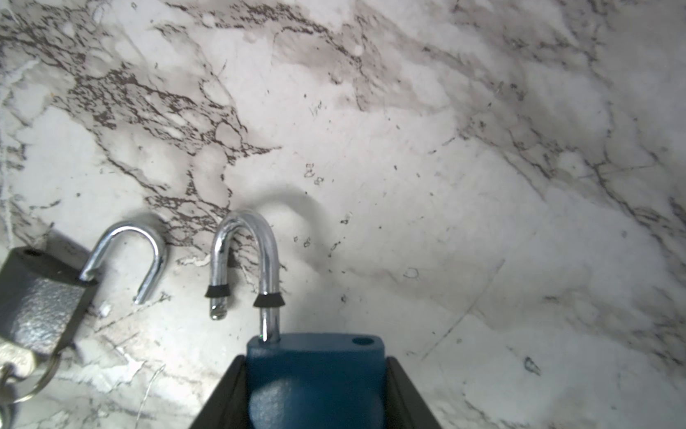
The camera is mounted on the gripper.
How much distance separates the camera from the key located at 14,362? 0.102m.
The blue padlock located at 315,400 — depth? 0.081m.
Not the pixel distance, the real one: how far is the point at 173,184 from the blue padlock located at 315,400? 0.096m.
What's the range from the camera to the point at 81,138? 0.109m.
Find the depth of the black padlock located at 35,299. 0.094m.
